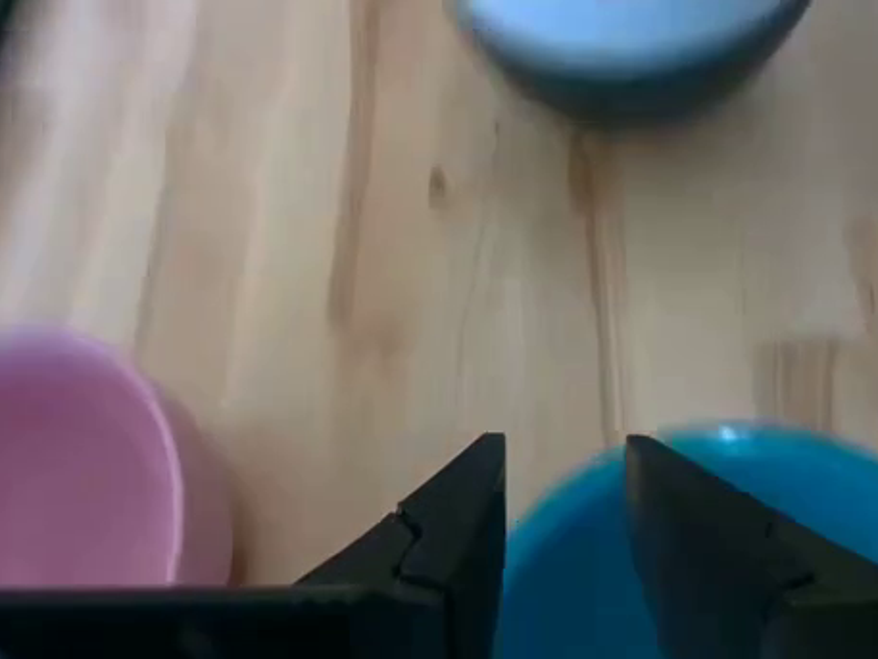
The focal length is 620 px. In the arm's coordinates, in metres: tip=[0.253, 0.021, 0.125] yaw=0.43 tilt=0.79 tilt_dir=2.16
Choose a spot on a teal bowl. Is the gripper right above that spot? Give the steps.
Teal bowl: at (869, 513)
Spot straight below the gripper: (592, 542)
Error right in the picture ~ 0.082 m
Error up in the picture ~ 0.004 m
Picture right, in the arm's axes = (cos(yaw), sin(yaw)) = (cos(0.43), sin(0.43)) = (0.909, 0.417)
Picture up, in the arm's axes = (-sin(yaw), cos(yaw)) = (-0.417, 0.909)
Move = error right * picture right + error up * picture up = 0.082 * (0.909, 0.417) + 0.004 * (-0.417, 0.909) = (0.073, 0.038) m
Goal = tip + move = (0.253, 0.021) + (0.073, 0.038) = (0.326, 0.059) m
Distance to move = sqrt(0.073**2 + 0.038**2) = 0.082 m
Lined up (within 0.02 m)? 0.082 >= 0.02, so no
